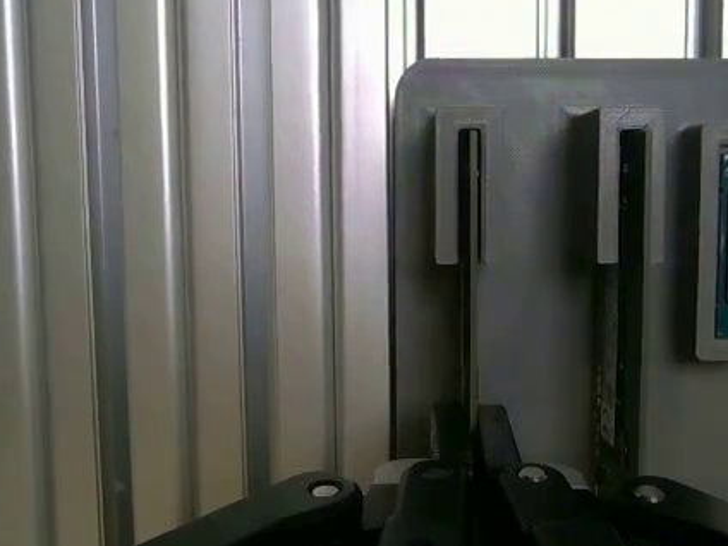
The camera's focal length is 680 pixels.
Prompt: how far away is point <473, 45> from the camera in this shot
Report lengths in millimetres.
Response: roughly 173 millimeters

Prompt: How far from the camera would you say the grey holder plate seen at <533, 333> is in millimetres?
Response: roughly 171 millimeters

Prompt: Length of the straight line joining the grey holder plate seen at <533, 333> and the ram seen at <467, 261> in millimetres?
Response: roughly 33 millimeters

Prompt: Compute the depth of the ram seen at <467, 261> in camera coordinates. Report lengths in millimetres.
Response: roughly 152 millimeters

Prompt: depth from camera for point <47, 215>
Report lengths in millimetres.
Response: roughly 186 millimeters

